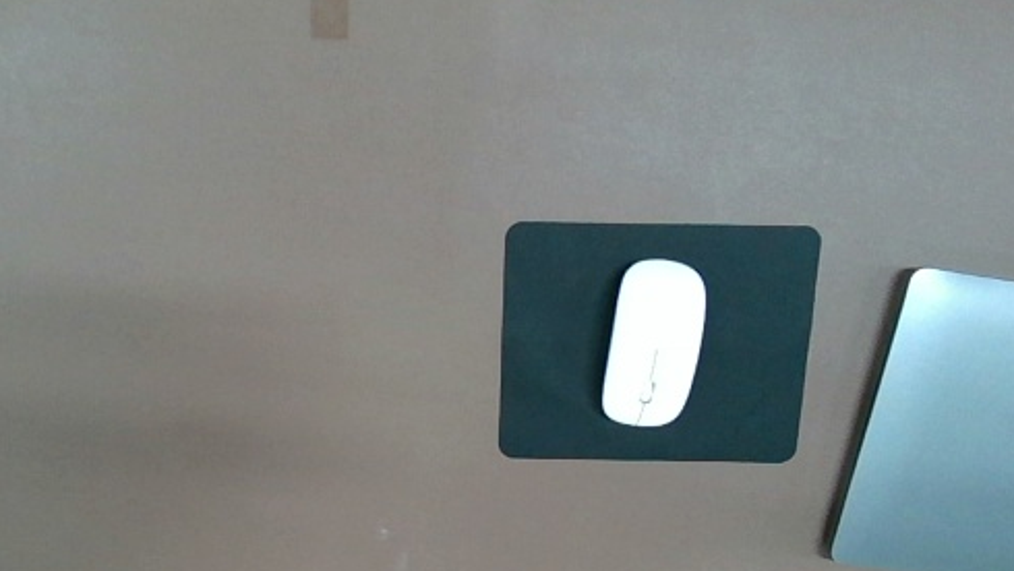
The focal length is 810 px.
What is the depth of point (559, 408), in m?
0.561
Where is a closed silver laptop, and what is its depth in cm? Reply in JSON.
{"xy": [963, 431], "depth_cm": 54.8}
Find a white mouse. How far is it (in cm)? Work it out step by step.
Pixel: (652, 344)
Edge pixels: (641, 427), (668, 262)
Size in pixels = sqrt((668 - 641)^2 + (427 - 262)^2) = 167 px
Real size ≈ 11.3 cm
Depth = focal length * real size / size in pixels = 810 * 11.3 / 167 = 54.8 cm
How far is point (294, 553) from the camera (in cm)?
59.1
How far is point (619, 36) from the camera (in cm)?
50.5
